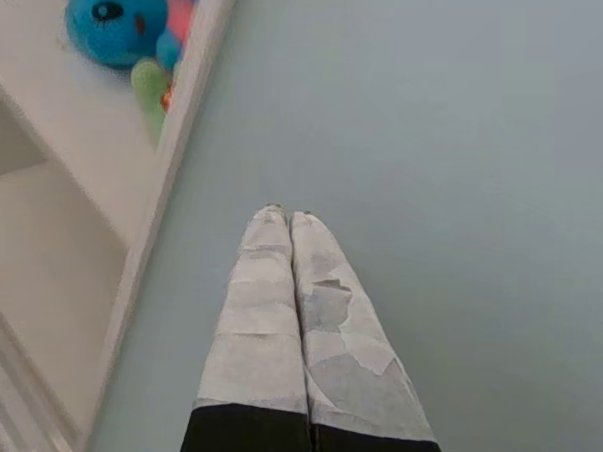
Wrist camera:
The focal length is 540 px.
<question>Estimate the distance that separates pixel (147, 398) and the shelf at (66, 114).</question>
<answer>They're about 32.9 cm apart.</answer>
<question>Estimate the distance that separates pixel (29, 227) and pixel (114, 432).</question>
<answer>They're about 69.9 cm apart.</answer>
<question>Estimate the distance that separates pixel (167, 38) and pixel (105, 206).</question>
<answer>They're about 22.2 cm apart.</answer>
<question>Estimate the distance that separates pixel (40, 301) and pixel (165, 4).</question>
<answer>They're about 56.7 cm apart.</answer>
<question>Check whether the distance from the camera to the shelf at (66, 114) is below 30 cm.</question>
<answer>no</answer>
